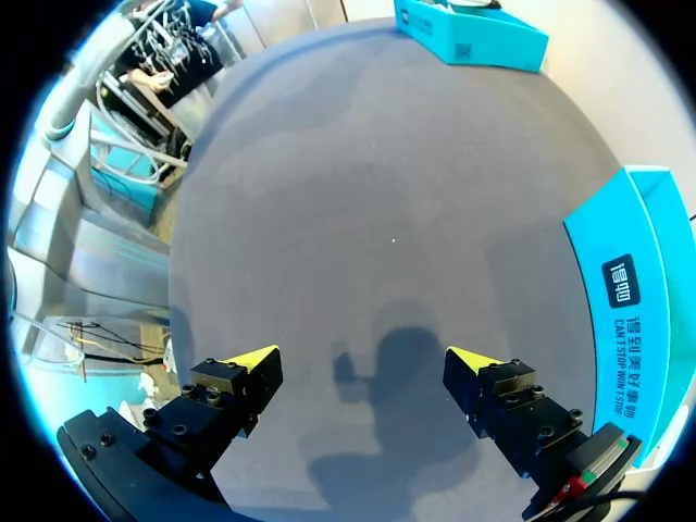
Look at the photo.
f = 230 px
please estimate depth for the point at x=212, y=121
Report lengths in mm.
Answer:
approx. 417 mm
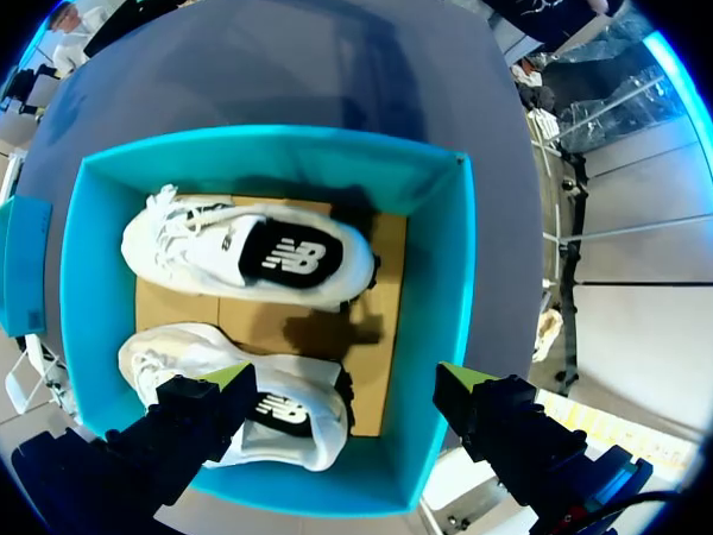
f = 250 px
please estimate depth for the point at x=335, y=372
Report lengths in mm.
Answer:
approx. 254 mm
